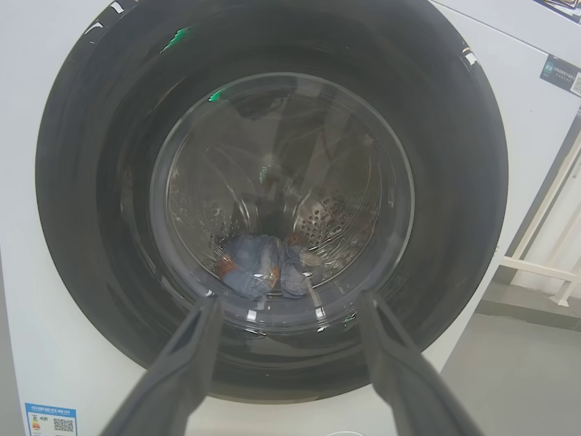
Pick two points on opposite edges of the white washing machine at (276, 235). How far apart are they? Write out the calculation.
Real size ≈ 60.2 cm
Edges: (0, 235), (513, 235)
Size in the image = 513 - 0 = 513 px
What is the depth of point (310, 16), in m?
0.27
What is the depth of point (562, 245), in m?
1.52
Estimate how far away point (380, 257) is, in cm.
42.9
